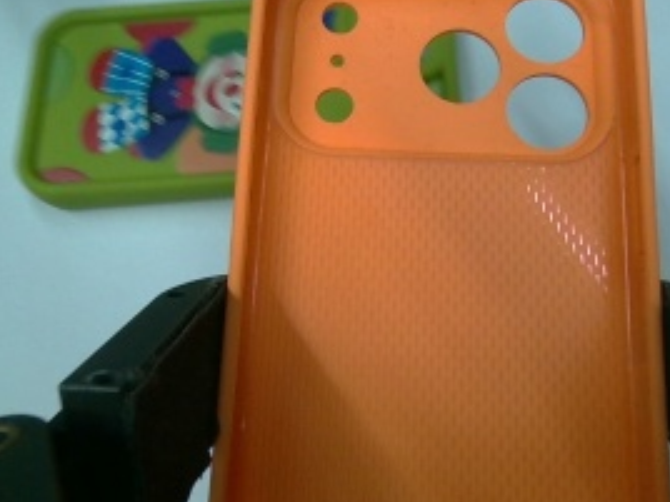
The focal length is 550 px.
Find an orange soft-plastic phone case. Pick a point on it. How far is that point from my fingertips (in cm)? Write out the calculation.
Where the fingertips would meet: pixel (428, 298), depth: about 11.2 cm
Orange soft-plastic phone case: pixel (441, 413), depth: about 8.5 cm
Ahead = object depth - fingertip depth = 8.5 - 11.2 = -2.7 cm
Right of the fingertips: about 0.0 cm
Down from the fingertips: about 1.6 cm
Distance = sqrt(ahead^2 + right^2 + down^2) = sqrt((-2.7)^2 + 0.0^2 + 1.6^2) = 3.1 cm
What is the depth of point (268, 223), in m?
0.091
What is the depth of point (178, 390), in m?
0.070
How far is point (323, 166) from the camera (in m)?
0.093
